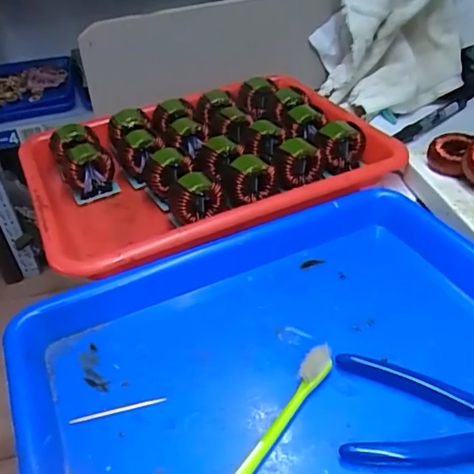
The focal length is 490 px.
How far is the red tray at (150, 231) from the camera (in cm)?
49.3
